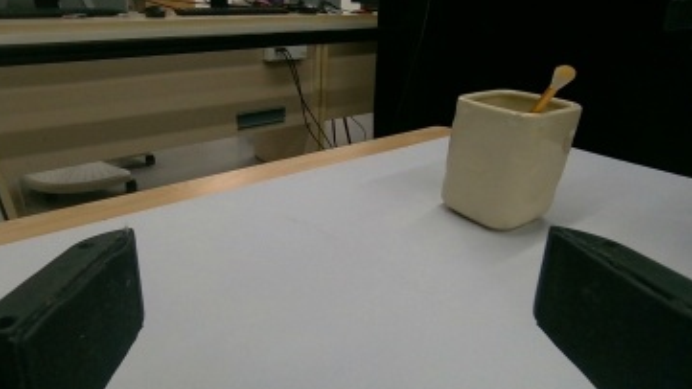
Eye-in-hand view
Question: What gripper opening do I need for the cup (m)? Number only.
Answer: 0.097

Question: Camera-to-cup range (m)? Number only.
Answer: 0.330

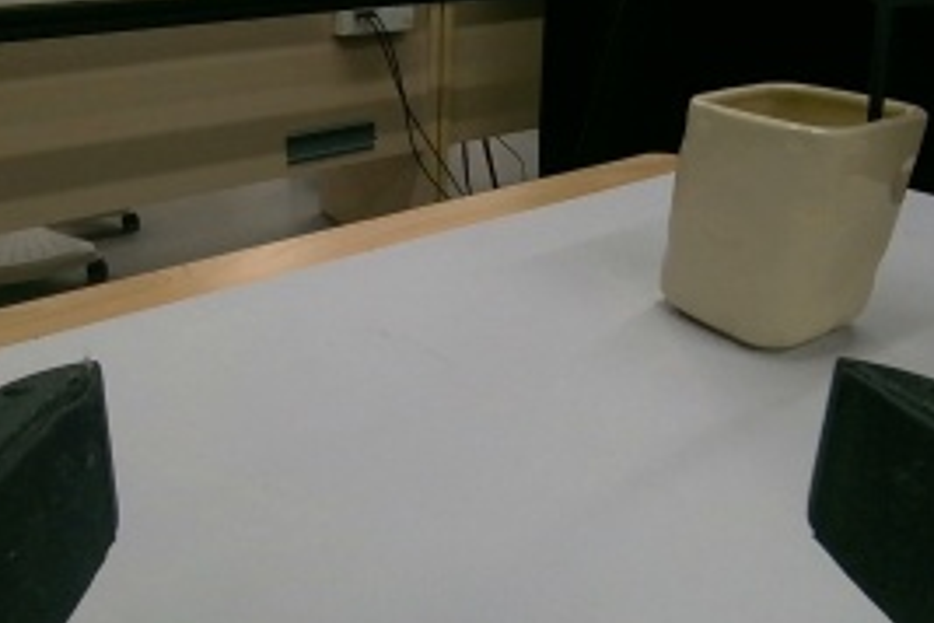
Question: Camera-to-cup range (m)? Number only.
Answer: 0.315

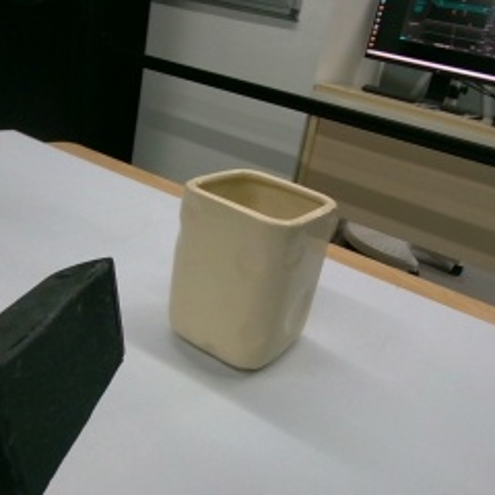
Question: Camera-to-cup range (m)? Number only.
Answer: 0.241

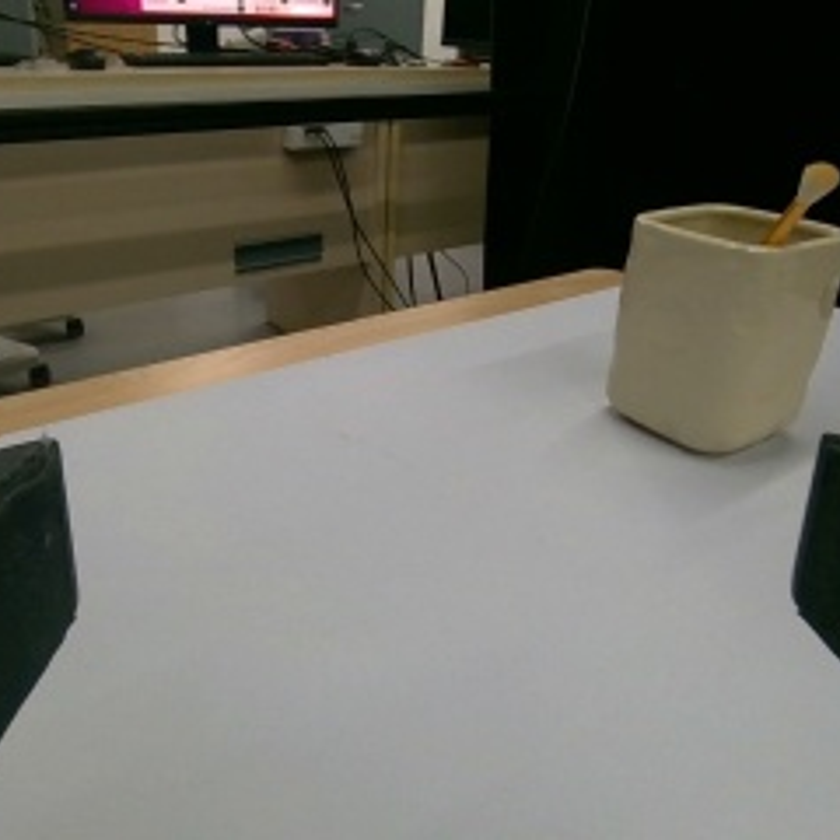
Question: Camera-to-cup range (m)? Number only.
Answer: 0.339

